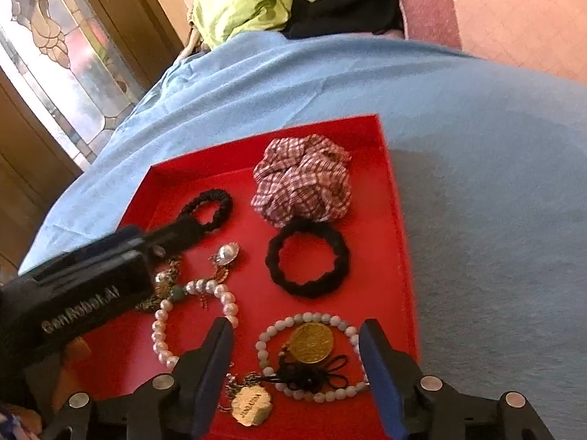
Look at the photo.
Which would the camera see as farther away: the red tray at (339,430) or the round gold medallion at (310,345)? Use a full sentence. As for the red tray at (339,430) and the round gold medallion at (310,345), the farther away is the round gold medallion.
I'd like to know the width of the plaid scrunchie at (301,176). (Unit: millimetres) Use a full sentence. The plaid scrunchie at (301,176) measures 64 millimetres across.
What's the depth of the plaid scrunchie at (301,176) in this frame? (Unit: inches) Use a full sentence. The plaid scrunchie at (301,176) appears at a camera distance of 7 inches.
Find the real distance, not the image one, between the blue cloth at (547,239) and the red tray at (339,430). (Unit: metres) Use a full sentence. The distance of the blue cloth at (547,239) from the red tray at (339,430) is about 0.18 metres.
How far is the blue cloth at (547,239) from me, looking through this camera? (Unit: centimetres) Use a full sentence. The distance between the lens and the blue cloth at (547,239) is 15 centimetres.
